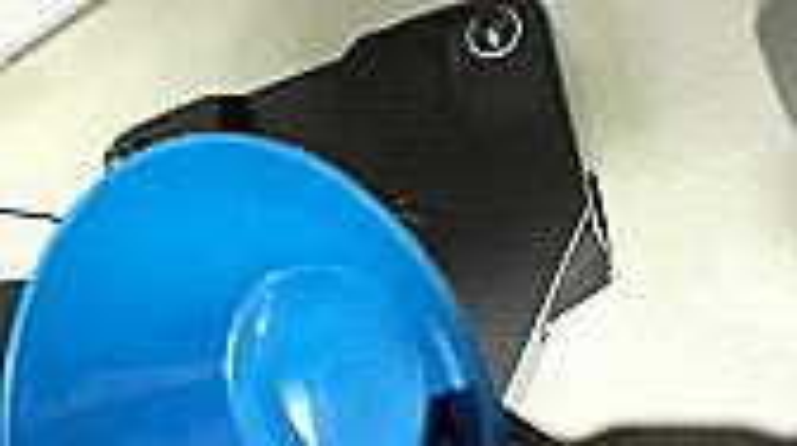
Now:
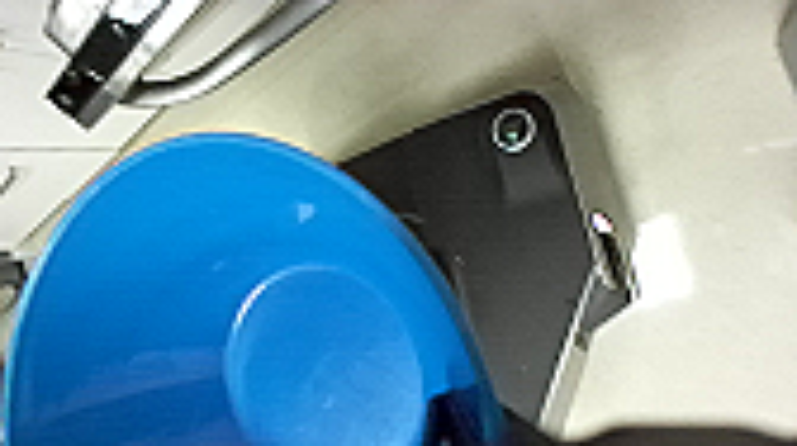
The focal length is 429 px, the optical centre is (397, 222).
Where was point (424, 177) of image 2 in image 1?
[369, 93]
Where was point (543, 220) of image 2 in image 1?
[524, 148]
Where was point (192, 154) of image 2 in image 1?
moved
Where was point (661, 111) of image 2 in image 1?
[637, 89]
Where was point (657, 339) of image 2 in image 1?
[613, 352]
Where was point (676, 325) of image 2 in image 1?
[636, 335]
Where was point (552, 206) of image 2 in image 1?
[538, 130]
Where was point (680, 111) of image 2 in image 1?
[657, 90]
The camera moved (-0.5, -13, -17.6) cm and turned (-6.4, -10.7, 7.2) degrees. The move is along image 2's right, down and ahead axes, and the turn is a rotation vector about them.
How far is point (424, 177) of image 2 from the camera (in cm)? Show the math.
In image 1: (369, 93)
Lens distortion: small
Without the rotation = (369, 93) rotated by (6.4, 10.7, -7.2) degrees = (430, 38)
Disparity in y = 38 − 177 = -139 px
Pixels from centre = 38 − 222 = -184 px
Depth = (focal length × move down − pixels from centre × move ahead) / disparity = (429 × (-13) − (-184) × (-17.6)) / (-139) = (-5577 − 3238.4) / (-139) = -8815.4 / (-139) = 63.4 cm
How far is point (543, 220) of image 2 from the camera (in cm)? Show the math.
In image 1: (524, 148)
Lens distortion: small
Without the rotation = (524, 148) rotated by (6.4, 10.7, -7.2) degrees = (608, 67)
Disparity in y = 67 − 220 = -153 px
Pixels from centre = 67 − 222 = -155 px
Depth = (focal length × move down − pixels from centre × move ahead) / disparity = (429 × (-13) − (-155) × (-17.6)) / (-153) = (-5577 − 2728) / (-153) = -8305 / (-153) = 54.3 cm
